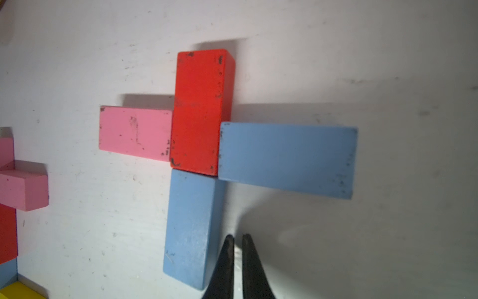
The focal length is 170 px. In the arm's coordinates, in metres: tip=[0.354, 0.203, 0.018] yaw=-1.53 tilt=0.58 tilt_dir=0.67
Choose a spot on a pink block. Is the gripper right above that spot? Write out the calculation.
Pink block: pixel (135, 130)
Spot straight below the gripper: (241, 239)
Gap right in the picture ≈ -0.064 m
Gap up in the picture ≈ 0.060 m
Picture right, in the arm's axes = (cos(yaw), sin(yaw)) = (cos(-1.53), sin(-1.53)) = (0.041, -0.999)
Picture up, in the arm's axes = (-sin(yaw), cos(yaw)) = (0.999, 0.041)
Move = gap right × picture right + gap up × picture up = -0.064 × (0.041, -0.999) + 0.060 × (0.999, 0.041) = (0.057, 0.066) m
New position = tip + move = (0.354, 0.203) + (0.057, 0.066) = (0.411, 0.269) m
Length of the move = √(0.057² + 0.066²) = 0.087 m
Lined up (within 0.02 m)? 0.087 ≥ 0.02, so no
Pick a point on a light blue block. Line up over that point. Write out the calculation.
Light blue block: pixel (284, 157)
Spot straight below the gripper: (241, 239)
Gap right in the picture ≈ 0.025 m
Gap up in the picture ≈ 0.047 m
Picture right, in the arm's axes = (cos(yaw), sin(yaw)) = (cos(-1.53), sin(-1.53)) = (0.041, -0.999)
Picture up, in the arm's axes = (-sin(yaw), cos(yaw)) = (0.999, 0.041)
Move = gap right × picture right + gap up × picture up = 0.025 × (0.041, -0.999) + 0.047 × (0.999, 0.041) = (0.048, -0.023) m
New position = tip + move = (0.354, 0.203) + (0.048, -0.023) = (0.402, 0.180) m
Length of the move = √(0.048² + (-0.023)²) = 0.053 m
Lined up before the move (within 0.02 m)? 0.053 ≥ 0.02, so no
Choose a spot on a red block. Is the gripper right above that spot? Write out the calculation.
Red block: pixel (206, 69)
Spot straight below the gripper: (241, 239)
Gap right in the picture ≈ -0.013 m
Gap up in the picture ≈ 0.088 m
Picture right, in the arm's axes = (cos(yaw), sin(yaw)) = (cos(-1.53), sin(-1.53)) = (0.041, -0.999)
Picture up, in the arm's axes = (-sin(yaw), cos(yaw)) = (0.999, 0.041)
Move = gap right × picture right + gap up × picture up = -0.013 × (0.041, -0.999) + 0.088 × (0.999, 0.041) = (0.087, 0.017) m
New position = tip + move = (0.354, 0.203) + (0.087, 0.017) = (0.441, 0.220) m
Length of the move = √(0.087² + 0.017²) = 0.089 m
Lined up (within 0.02 m)? 0.089 ≥ 0.02, so no
